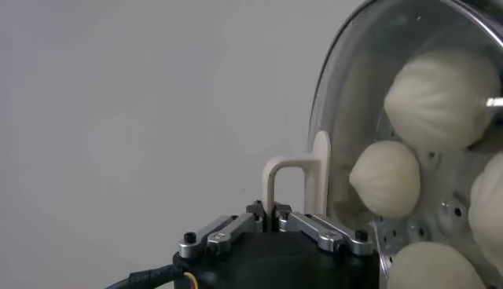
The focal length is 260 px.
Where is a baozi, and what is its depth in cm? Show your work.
Pixel: (385, 173)
Opposite edges: (360, 198), (417, 161)
Apparent size = sqrt((417 - 360)**2 + (198 - 161)**2) = 68 px
Actual size ~ 6.6 cm
Depth = focal length * actual size / apparent size = 260 * 6.6 / 68 = 25.2 cm
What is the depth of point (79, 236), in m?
0.535
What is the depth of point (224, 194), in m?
0.522
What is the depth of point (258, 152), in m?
0.511
